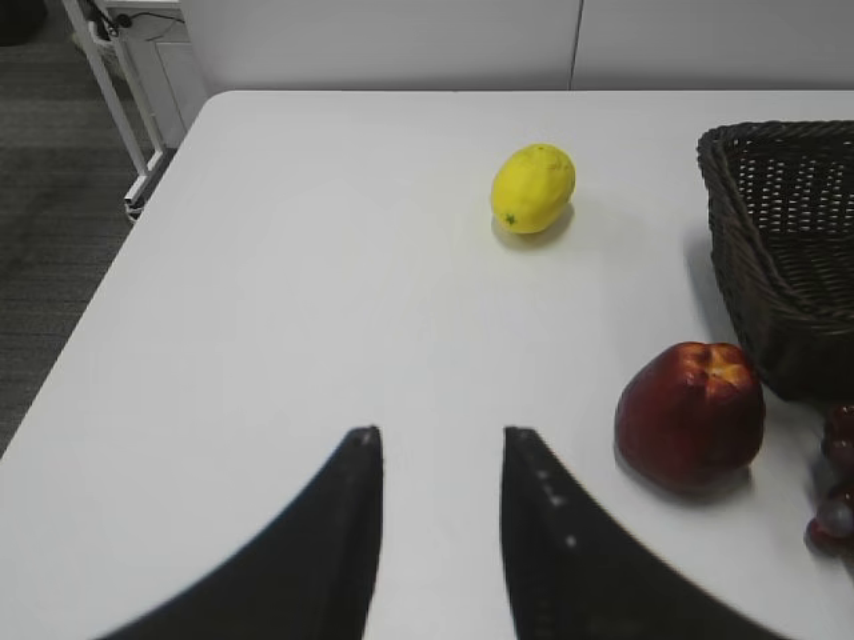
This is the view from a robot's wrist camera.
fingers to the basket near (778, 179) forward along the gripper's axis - 36.0 centimetres
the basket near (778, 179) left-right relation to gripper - Right
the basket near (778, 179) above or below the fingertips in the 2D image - Above
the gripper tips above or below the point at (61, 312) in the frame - Below
